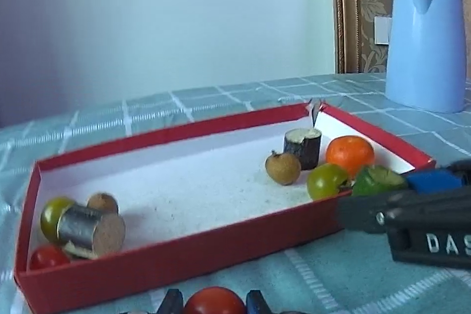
Query: Does the brownish-gold fruit located at (282,168) surpass 6 cm in width? True or false?
Result: False
Query: Any idea how far the red tomato located at (214,313) is from the brownish-gold fruit located at (282,168)? Reply in plain English.
Result: I'd say 18.4 cm.
